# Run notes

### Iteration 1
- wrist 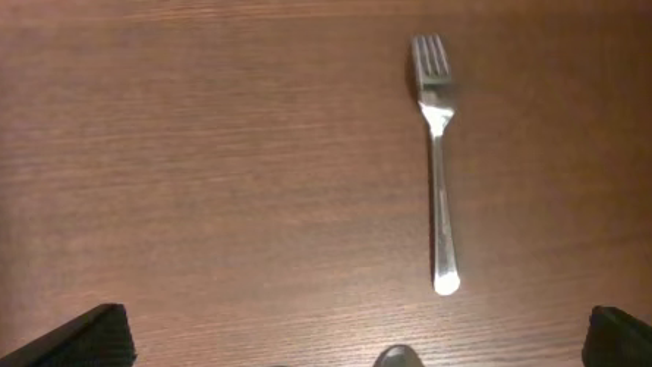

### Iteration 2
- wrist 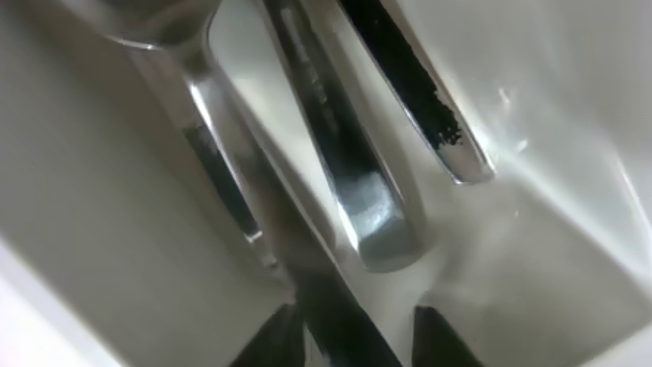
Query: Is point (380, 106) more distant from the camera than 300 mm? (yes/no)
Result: No.
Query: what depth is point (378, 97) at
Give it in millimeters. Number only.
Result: 121
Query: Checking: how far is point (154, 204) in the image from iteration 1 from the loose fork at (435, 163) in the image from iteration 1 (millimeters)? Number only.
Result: 194
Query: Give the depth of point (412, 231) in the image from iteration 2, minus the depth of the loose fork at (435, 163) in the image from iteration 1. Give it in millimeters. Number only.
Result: -209
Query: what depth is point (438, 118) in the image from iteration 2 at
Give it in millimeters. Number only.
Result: 124
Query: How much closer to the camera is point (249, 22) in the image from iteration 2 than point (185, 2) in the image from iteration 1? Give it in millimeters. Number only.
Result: 193
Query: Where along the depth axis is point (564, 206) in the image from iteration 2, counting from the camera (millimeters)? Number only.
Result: 135
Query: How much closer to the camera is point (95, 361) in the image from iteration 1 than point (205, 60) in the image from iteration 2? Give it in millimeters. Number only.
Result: 26
